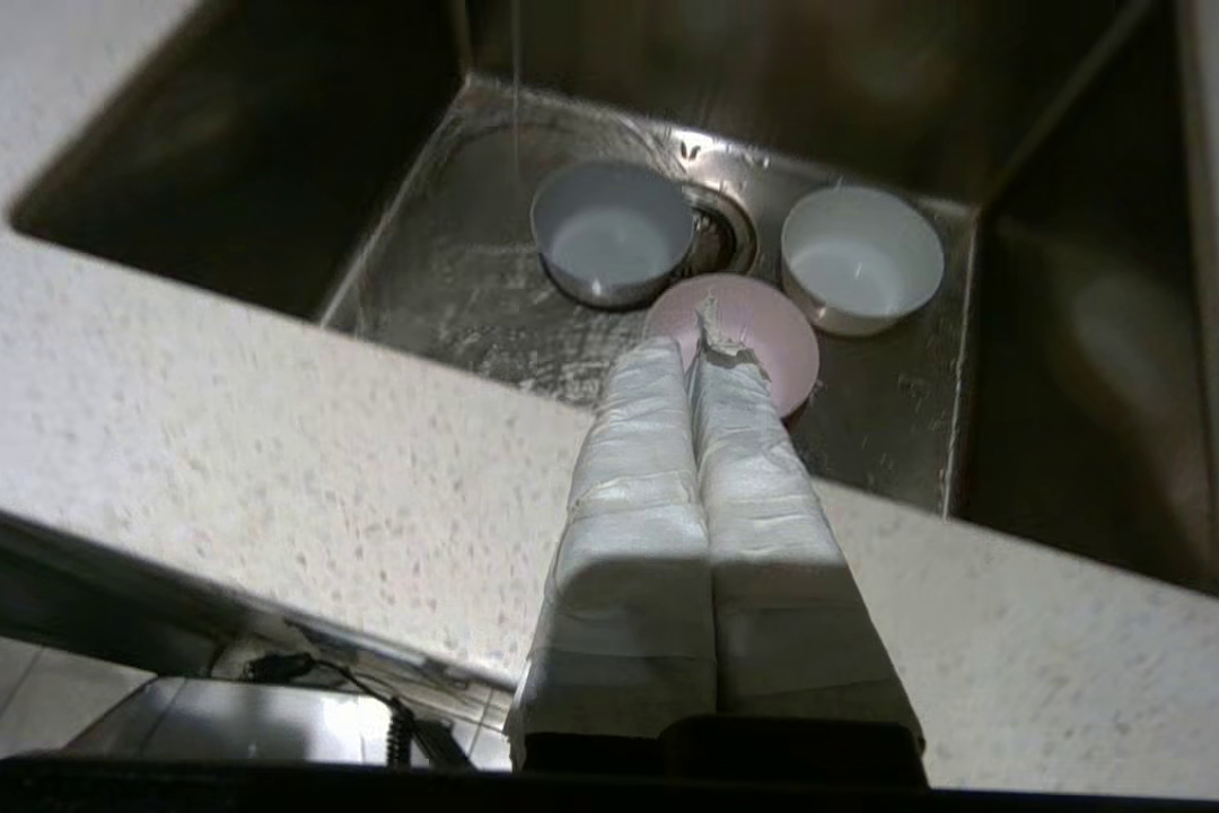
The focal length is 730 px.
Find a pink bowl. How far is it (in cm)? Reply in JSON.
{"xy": [761, 328], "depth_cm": 54.3}
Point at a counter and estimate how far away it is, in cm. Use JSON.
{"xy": [225, 419], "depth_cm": 24.9}
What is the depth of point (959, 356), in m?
0.562
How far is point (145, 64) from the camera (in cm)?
35.7
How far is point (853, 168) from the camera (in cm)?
63.0
